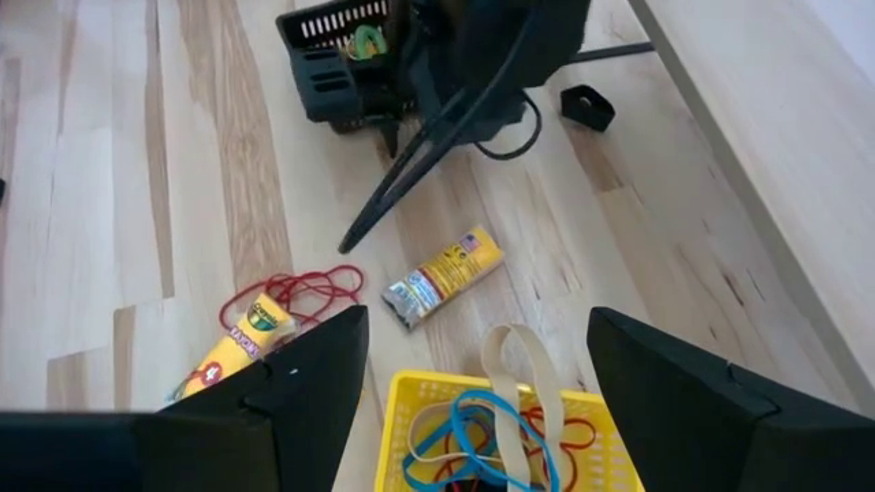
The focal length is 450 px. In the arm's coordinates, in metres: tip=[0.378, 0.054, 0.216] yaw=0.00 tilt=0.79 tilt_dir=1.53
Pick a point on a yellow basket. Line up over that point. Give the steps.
Yellow basket: pixel (420, 388)
Going straight down, the gripper lands at: (438, 402)
Gap right in the picture ≈ -0.012 m
Gap up in the picture ≈ 0.006 m
Picture right, in the arm's axes = (cos(yaw), sin(yaw)) = (cos(0.00), sin(0.00)) = (1.000, 0.000)
Picture up, in the arm's axes = (-sin(yaw), cos(yaw)) = (0.000, 1.000)
Move = gap right * picture right + gap up * picture up = -0.012 * (1.000, 0.000) + 0.006 * (0.000, 1.000) = (-0.012, 0.006) m
Target = tip + move = (0.378, 0.054) + (-0.012, 0.006) = (0.366, 0.060) m
Length of the move = sqrt((-0.012)^2 + 0.006^2) = 0.013 m
Lined up already (within 0.02 m)? 0.013 < 0.02, so yes
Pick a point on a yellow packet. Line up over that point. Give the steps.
Yellow packet: pixel (447, 274)
Going straight down, the gripper lands at: (438, 402)
Gap right in the picture ≈ 0.006 m
Gap up in the picture ≈ 0.091 m
Picture right, in the arm's axes = (cos(yaw), sin(yaw)) = (cos(0.00), sin(0.00)) = (1.000, 0.000)
Picture up, in the arm's axes = (-sin(yaw), cos(yaw)) = (0.000, 1.000)
Move = gap right * picture right + gap up * picture up = 0.006 * (1.000, 0.000) + 0.091 * (0.000, 1.000) = (0.006, 0.091) m
Target = tip + move = (0.378, 0.054) + (0.006, 0.091) = (0.384, 0.145) m
Length of the move = sqrt(0.006^2 + 0.091^2) = 0.091 m
Lined up already (within 0.02 m)? 0.091 >= 0.02, so no
